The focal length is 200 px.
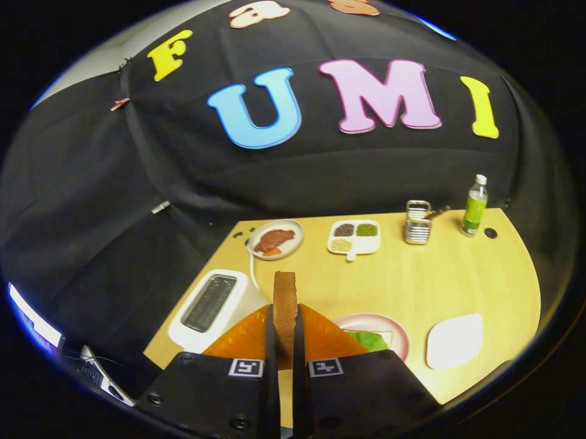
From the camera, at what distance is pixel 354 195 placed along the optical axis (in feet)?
2.328

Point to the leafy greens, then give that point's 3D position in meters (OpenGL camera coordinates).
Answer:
[369,340], at (0.145, -0.256, -0.287)

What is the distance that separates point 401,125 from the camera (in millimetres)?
492

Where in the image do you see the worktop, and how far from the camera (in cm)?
[417,280], 40.4 cm

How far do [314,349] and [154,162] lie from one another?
109.3 centimetres

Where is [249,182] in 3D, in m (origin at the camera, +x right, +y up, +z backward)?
(-0.174, 0.174, -0.792)

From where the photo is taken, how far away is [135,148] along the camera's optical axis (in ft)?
2.355

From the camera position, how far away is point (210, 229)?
1.059 metres

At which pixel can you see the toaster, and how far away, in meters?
[212, 308], 0.310 meters

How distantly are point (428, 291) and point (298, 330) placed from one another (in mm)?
430

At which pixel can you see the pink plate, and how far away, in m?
(398,332), 0.292 m

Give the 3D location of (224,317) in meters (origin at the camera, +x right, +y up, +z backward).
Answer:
(-0.116, -0.190, -0.287)

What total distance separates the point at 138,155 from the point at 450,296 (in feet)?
4.478

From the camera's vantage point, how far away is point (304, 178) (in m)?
0.720

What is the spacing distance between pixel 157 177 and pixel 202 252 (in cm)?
56.5

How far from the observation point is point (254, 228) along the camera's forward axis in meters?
0.831

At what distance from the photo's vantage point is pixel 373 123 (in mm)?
516

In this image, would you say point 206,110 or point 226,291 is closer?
point 226,291

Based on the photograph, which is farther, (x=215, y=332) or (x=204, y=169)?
(x=204, y=169)

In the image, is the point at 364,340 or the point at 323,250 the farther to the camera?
the point at 323,250

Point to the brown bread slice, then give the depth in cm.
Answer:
(285, 305), 12.0 cm

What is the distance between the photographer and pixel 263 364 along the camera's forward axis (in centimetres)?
6.2
